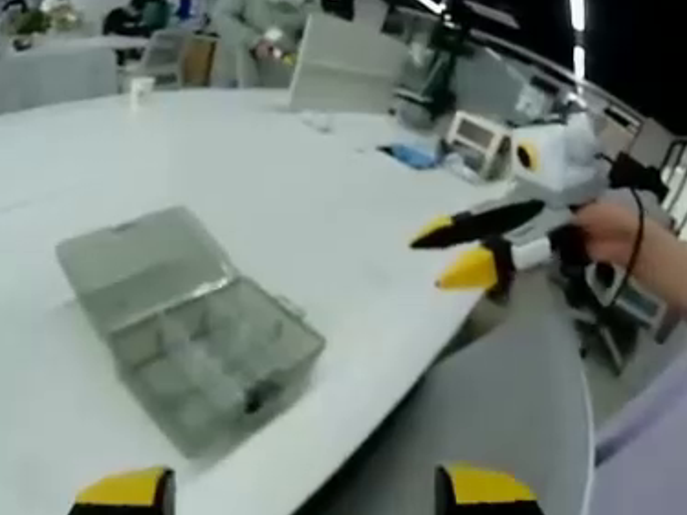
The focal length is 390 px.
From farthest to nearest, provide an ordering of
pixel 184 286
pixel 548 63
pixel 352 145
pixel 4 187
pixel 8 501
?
pixel 548 63 → pixel 352 145 → pixel 4 187 → pixel 184 286 → pixel 8 501

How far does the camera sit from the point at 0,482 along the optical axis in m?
0.168

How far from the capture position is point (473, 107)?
531.1 centimetres

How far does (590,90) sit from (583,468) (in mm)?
6196

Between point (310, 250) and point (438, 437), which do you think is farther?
point (310, 250)

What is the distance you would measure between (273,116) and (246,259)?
0.816m

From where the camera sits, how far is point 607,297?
6.187 feet

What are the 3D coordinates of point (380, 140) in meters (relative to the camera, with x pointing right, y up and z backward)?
(0.130, 0.399, -1.287)

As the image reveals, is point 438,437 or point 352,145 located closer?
point 438,437

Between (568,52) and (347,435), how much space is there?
241.94 inches

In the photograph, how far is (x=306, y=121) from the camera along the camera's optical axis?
3.951 ft

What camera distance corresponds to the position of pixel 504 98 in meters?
5.142

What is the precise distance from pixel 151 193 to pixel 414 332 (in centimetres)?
45.7

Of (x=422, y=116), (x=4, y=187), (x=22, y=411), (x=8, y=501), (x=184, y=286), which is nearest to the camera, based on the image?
(x=8, y=501)

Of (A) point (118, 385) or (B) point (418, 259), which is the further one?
(B) point (418, 259)

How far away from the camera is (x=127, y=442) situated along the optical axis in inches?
9.78

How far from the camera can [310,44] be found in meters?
1.147

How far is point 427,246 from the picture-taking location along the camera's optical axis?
1.238 feet

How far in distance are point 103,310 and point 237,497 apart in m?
0.199

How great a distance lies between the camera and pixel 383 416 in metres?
0.360

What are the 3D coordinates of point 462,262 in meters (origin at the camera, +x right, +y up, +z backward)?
(0.097, -0.003, -0.307)

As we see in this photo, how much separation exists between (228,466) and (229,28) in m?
1.674

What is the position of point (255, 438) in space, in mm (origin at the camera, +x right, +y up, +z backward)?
(-72, -151, -295)
